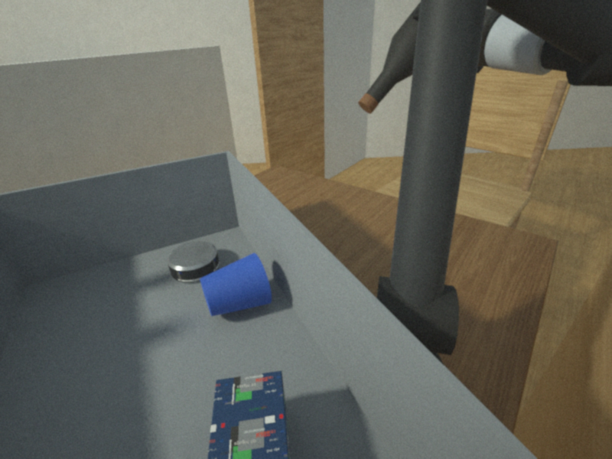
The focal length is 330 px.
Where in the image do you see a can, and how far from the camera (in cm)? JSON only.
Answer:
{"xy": [193, 261], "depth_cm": 55.4}

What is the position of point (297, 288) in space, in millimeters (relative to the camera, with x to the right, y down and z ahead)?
(-11, 81, 452)

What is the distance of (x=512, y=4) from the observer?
0.942 ft

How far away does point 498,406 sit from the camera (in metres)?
0.367

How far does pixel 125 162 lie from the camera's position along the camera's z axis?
2.812 feet

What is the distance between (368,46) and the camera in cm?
231.9

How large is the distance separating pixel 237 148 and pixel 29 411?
8.283 ft

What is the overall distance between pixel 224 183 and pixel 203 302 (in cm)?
24.6

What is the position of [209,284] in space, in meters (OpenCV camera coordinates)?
(-0.134, 0.077, 0.452)

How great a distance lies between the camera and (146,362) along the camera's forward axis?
0.430m

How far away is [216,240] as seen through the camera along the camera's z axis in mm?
669

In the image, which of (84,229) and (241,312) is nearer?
(241,312)

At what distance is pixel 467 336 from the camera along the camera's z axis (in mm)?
449

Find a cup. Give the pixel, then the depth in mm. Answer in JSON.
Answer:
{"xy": [237, 286], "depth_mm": 455}

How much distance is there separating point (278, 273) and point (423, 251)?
0.277 m

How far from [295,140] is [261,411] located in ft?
6.045

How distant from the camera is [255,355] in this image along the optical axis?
0.432 m

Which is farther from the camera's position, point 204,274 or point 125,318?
point 204,274
